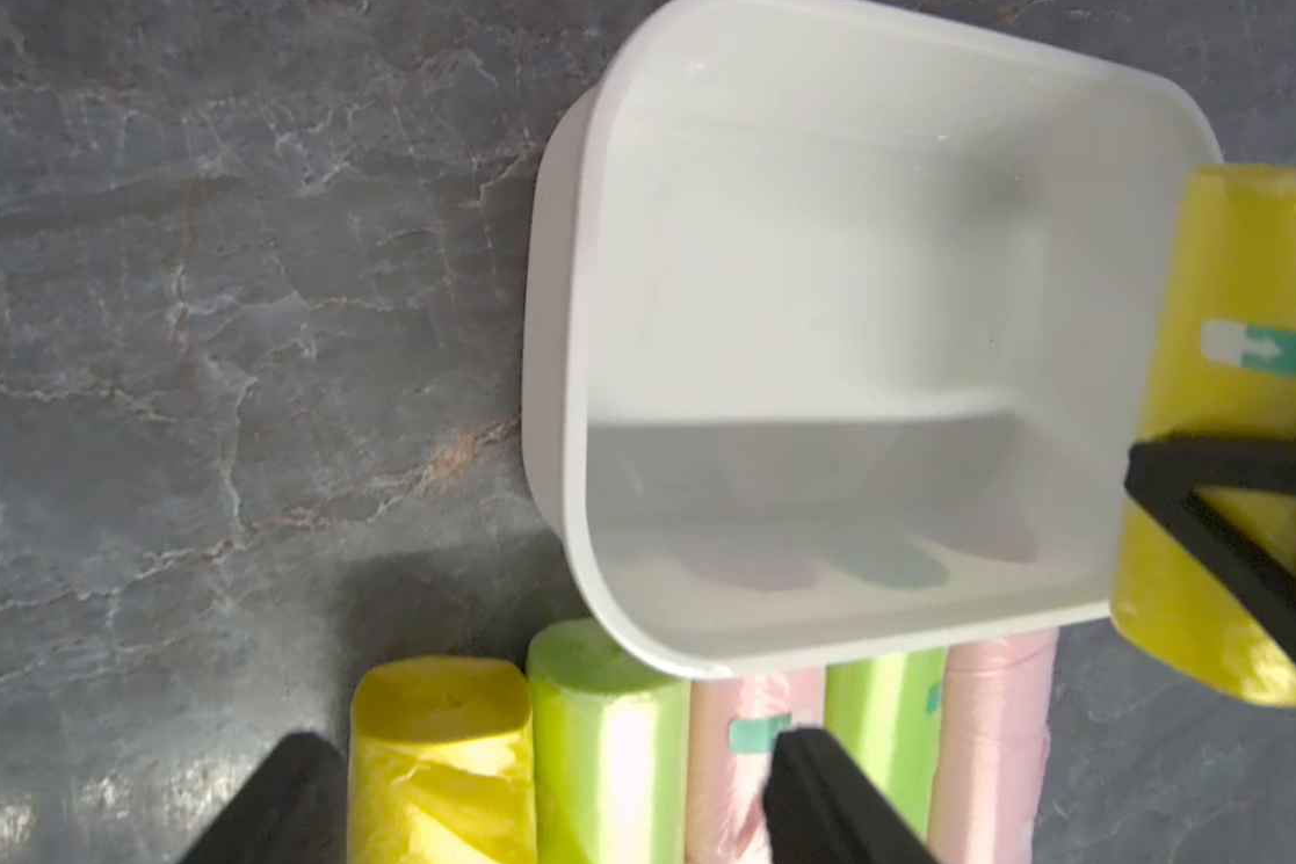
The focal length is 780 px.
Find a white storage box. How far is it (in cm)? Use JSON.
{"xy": [853, 202], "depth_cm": 28.3}
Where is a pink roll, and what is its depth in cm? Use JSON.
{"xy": [992, 757], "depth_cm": 27.6}
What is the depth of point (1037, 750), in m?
0.286
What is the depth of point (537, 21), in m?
0.237
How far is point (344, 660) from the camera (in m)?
0.230
